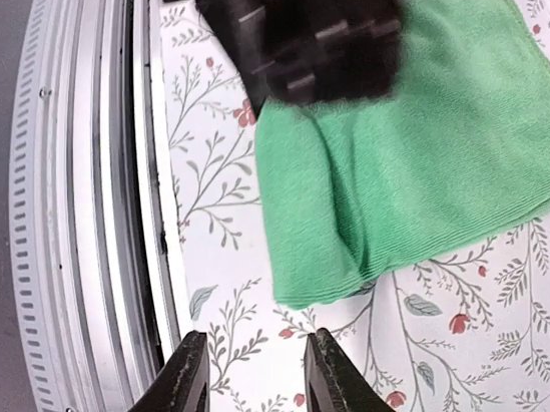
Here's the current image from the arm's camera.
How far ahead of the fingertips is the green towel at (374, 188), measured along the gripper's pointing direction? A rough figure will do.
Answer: 0.09 m
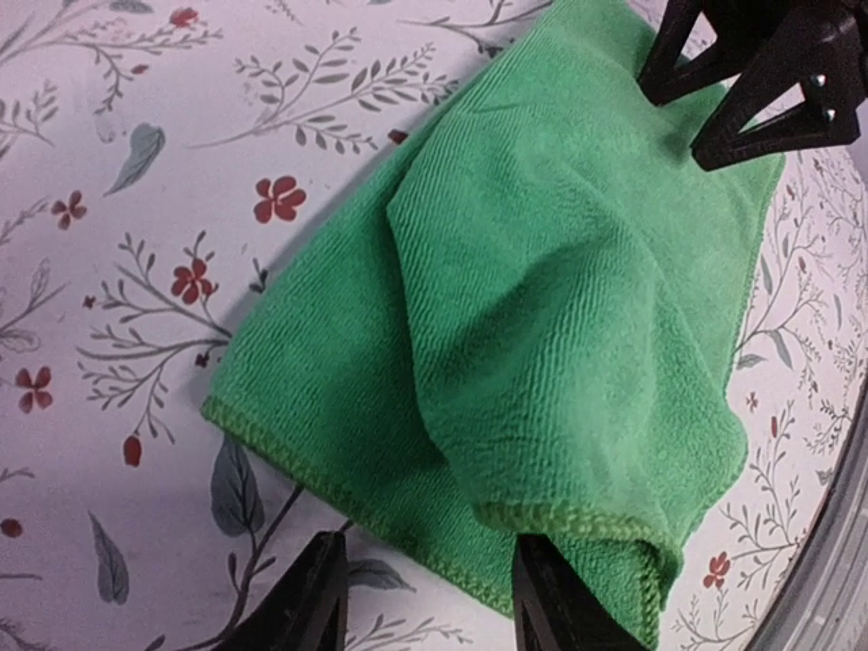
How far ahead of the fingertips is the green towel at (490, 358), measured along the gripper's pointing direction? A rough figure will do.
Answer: 0.03 m
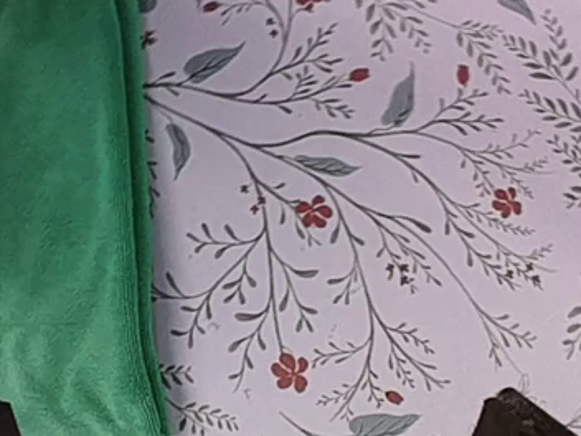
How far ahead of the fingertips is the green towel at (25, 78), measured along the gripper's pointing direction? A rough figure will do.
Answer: 0.21 m
